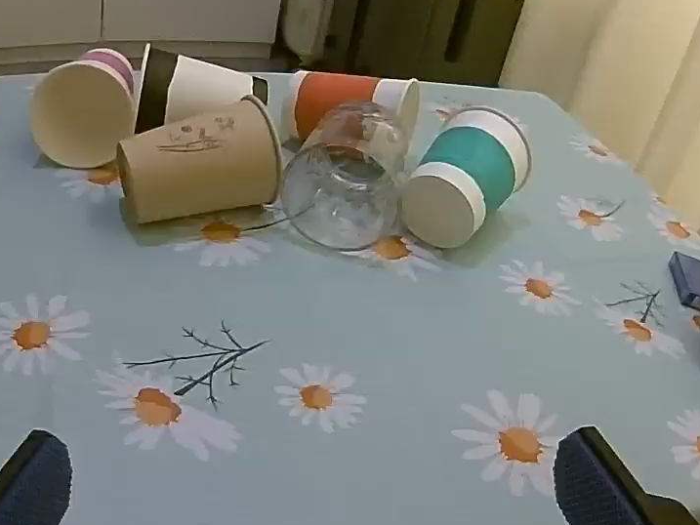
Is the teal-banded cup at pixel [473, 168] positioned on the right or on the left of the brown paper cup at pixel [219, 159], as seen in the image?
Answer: right
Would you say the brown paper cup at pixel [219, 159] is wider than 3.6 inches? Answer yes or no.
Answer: no
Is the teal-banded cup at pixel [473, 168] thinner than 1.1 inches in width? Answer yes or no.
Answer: no
